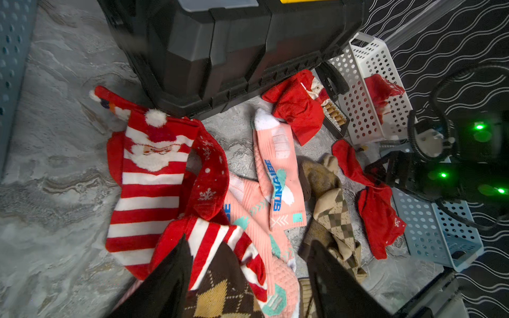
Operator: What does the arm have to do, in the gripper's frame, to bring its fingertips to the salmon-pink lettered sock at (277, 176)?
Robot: 47 mm to the right; 90 mm down; 198 mm forward.
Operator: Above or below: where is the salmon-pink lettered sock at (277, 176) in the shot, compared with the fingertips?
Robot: Above.
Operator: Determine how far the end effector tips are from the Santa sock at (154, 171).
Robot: 187 mm.
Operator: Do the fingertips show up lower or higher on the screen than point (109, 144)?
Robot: Lower.
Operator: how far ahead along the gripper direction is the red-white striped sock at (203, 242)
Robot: 71 mm.
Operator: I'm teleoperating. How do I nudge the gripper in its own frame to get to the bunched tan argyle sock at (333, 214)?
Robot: 164 mm to the right; 177 mm down; 198 mm forward.
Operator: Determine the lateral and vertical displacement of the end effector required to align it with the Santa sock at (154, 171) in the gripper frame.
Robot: 125 mm to the left; 38 mm down.
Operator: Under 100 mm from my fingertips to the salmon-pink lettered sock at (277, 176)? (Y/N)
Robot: N.
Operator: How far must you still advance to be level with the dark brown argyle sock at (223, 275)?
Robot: 62 mm.
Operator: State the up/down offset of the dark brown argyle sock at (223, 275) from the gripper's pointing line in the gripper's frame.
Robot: 129 mm down.
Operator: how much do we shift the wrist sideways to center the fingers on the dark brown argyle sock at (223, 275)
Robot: 33 mm to the left.
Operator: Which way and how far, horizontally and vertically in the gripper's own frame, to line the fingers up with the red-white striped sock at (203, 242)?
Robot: 52 mm to the left; 85 mm down.
